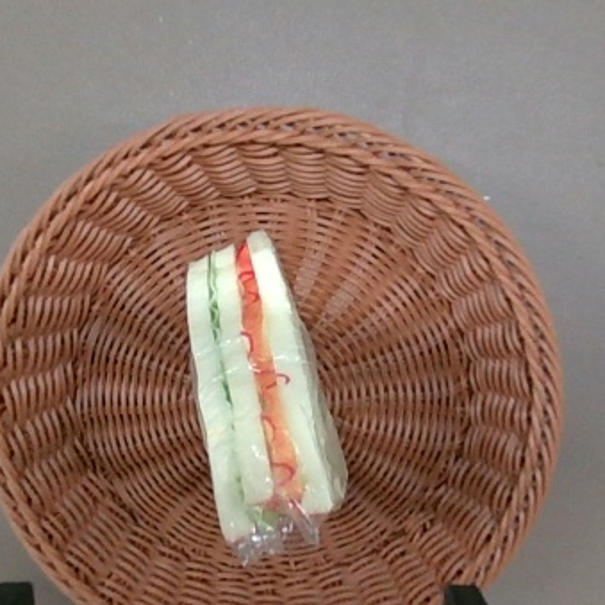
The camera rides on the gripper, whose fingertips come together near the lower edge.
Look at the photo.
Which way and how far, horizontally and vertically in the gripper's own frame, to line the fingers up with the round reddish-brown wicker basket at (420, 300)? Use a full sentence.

It's 8.0 centimetres right and 5.6 centimetres up in the gripper's frame.

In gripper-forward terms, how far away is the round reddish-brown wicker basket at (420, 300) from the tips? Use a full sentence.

The remaining forward travel before the fingers are even with the round reddish-brown wicker basket at (420, 300) is 21.9 centimetres.

